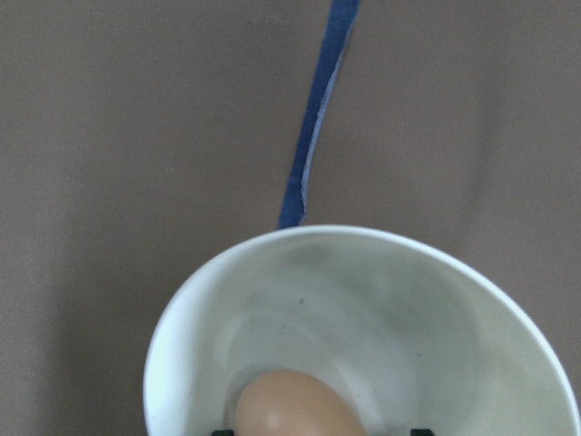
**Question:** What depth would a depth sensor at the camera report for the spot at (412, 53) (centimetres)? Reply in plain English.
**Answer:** Along the camera's viewing axis, the spot at (412, 53) is 15.0 cm out.

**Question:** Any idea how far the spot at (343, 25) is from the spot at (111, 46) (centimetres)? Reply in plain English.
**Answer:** The straight-line distance between the spot at (343, 25) and the spot at (111, 46) is 9.6 cm.

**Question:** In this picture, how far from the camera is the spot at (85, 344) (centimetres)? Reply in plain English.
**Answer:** Looking through the camera, the spot at (85, 344) is about 19.2 cm away.

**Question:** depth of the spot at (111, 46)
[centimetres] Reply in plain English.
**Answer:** The spot at (111, 46) sits 17.5 cm from the camera.

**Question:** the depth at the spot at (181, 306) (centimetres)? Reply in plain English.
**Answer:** The z-distance from the camera to the spot at (181, 306) is 15.3 cm.

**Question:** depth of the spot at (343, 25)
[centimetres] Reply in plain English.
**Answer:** The camera sees the spot at (343, 25) at a depth of 15.4 cm.

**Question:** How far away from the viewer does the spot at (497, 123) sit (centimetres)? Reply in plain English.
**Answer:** The image puts the spot at (497, 123) at a depth of 14.6 cm.

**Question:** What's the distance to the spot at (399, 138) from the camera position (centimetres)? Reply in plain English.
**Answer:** The spot at (399, 138) is at a depth of 15.4 cm.

